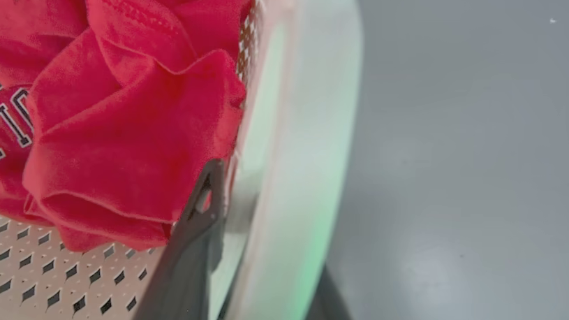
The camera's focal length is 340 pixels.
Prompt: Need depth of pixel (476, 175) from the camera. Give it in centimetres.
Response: The depth is 23.2 centimetres.

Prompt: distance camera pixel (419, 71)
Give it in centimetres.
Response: It's 20.6 centimetres away.

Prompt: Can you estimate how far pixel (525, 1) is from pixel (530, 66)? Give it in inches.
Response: Somewhere around 1.4 inches.

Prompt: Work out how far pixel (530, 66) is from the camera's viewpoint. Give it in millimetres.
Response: I'd estimate 204 millimetres.

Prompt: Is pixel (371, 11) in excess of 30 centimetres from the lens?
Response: nope

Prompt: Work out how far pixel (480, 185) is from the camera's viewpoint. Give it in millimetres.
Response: Roughly 234 millimetres.

